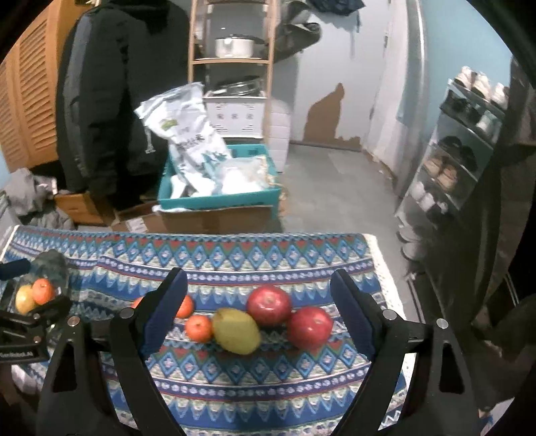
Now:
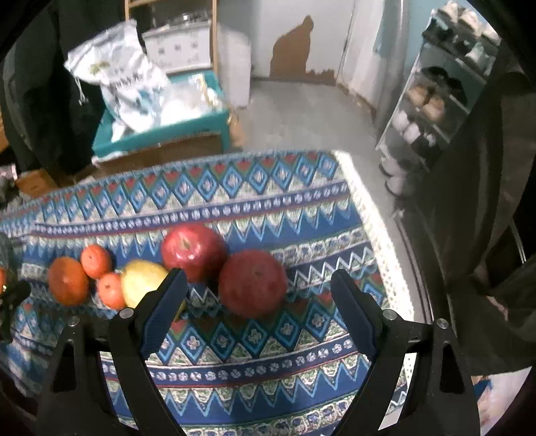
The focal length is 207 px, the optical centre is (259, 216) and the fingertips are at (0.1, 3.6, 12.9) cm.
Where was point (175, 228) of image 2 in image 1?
[254, 287]
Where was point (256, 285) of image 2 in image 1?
[317, 329]
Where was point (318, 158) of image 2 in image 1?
[353, 241]
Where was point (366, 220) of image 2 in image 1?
[384, 286]
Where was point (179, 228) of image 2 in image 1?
[260, 287]
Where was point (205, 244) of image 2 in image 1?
[283, 301]
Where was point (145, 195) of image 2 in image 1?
[223, 256]
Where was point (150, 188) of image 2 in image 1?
[228, 252]
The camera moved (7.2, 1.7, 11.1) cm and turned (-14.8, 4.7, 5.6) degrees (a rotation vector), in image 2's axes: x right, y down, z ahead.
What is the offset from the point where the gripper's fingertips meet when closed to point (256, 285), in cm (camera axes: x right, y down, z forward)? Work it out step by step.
In image 1: (317, 329)
Lens distortion: too large to triangulate
Depth ≈ 17.8 cm
Right of the camera ≈ -0.2 cm
Down from the camera ≈ 6.1 cm
From the fingertips = (right, down, depth) − fingertips = (-0.2, 6.1, 17.8) − (0.1, 3.6, 12.9) = (-0.3, 2.5, 4.9) cm
Between the fingers? no
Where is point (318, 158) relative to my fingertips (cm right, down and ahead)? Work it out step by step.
In image 1: (353, 241)
Lens distortion: too large to triangulate
Depth ≈ 30.2 cm
Right of the camera ≈ 9.1 cm
Down from the camera ≈ -9.0 cm
From the fingertips = (right, down, depth) − fingertips = (9.1, -9.0, 30.2) − (0.1, 3.6, 12.9) = (9.0, -12.6, 17.3) cm
Between the fingers? no
